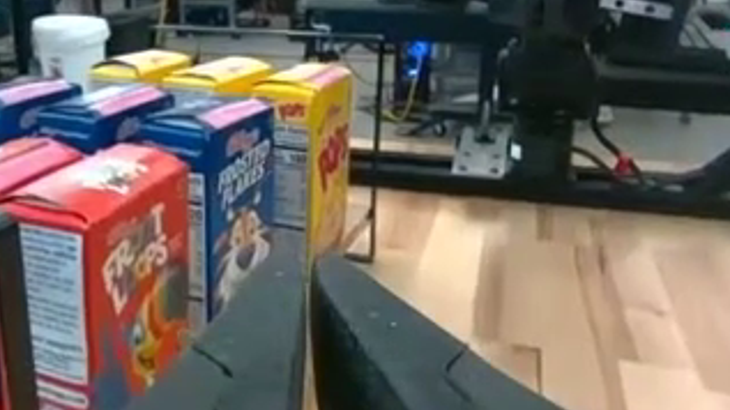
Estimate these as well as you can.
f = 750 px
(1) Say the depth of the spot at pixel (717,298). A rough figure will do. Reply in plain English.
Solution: Estimated at 58 cm.
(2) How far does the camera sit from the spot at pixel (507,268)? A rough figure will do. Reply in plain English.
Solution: Maybe 61 cm.
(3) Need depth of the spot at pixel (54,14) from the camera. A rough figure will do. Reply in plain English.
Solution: I'd say 459 cm.
